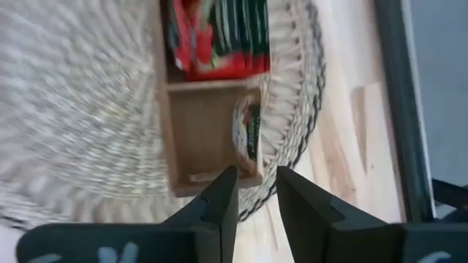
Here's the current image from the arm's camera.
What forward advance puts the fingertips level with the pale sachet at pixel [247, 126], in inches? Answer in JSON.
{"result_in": 3.1}

